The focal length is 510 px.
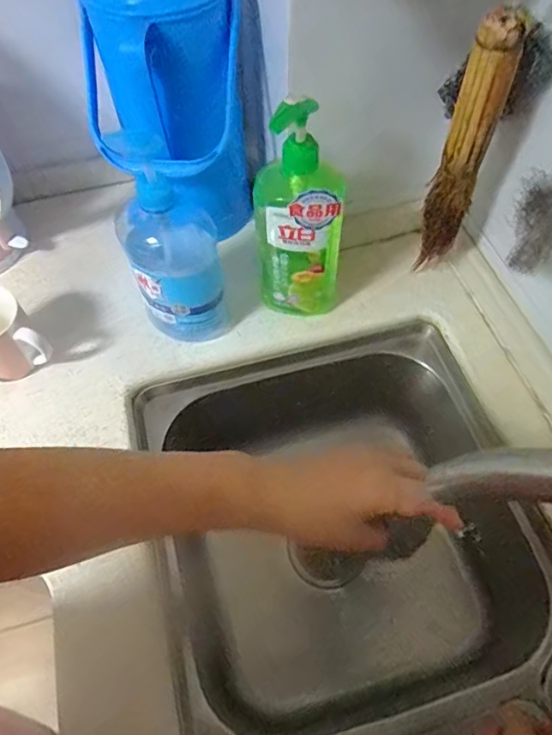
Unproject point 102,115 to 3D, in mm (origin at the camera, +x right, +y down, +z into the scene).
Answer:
(-197, -287, 582)

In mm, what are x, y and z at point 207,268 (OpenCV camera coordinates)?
(-74, -107, 551)

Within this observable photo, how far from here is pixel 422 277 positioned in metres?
0.674

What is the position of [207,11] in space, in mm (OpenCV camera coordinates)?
(-70, -367, 528)

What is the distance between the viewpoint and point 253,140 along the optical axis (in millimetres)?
666

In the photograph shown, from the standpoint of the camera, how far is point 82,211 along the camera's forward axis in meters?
0.785

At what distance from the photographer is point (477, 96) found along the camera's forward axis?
44.8cm

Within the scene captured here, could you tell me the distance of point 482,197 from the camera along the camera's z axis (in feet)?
2.051

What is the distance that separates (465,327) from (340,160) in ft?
0.883

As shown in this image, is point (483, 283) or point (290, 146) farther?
point (483, 283)

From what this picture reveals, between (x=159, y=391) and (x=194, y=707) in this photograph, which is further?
(x=159, y=391)

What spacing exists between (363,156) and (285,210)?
219mm

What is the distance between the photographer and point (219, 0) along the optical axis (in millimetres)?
522

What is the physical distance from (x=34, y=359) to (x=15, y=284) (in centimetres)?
16.7

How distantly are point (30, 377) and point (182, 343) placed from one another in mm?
184

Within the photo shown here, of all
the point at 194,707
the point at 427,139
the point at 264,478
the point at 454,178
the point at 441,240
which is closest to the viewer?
the point at 264,478

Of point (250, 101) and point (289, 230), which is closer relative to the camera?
point (289, 230)

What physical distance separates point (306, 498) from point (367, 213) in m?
0.505

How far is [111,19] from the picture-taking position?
0.512 meters

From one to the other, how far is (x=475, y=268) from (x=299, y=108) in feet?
1.060

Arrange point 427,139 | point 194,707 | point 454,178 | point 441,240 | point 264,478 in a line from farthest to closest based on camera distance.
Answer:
point 427,139 > point 441,240 > point 454,178 > point 194,707 > point 264,478

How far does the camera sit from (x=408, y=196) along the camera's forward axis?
2.328 feet

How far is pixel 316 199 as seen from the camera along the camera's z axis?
0.500 m
